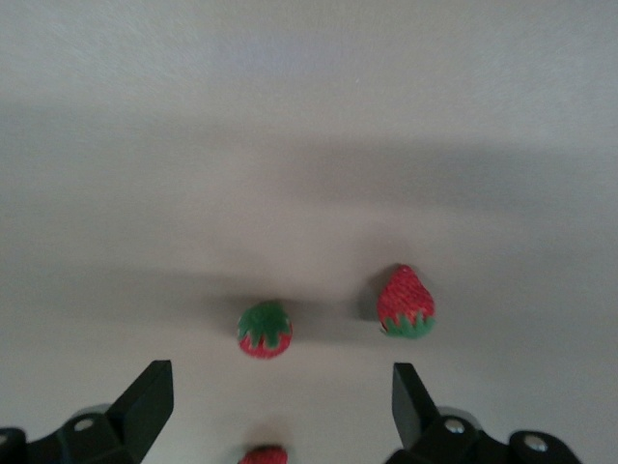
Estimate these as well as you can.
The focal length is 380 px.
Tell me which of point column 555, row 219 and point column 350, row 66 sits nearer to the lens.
For point column 555, row 219 versus point column 350, row 66, closer to the camera is point column 350, row 66.
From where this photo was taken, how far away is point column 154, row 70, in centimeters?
From where the picture was taken, point column 154, row 70 is about 17.6 cm away.
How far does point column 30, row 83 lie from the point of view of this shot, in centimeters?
Point column 30, row 83 is at a depth of 17.8 cm.
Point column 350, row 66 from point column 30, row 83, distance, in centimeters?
The actual distance between point column 350, row 66 and point column 30, row 83 is close to 15.4 cm.
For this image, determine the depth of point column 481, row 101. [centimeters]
Along the camera's viewing axis, point column 481, row 101 is 18.2 cm out.
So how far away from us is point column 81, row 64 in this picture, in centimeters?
The depth of point column 81, row 64 is 17.5 cm.
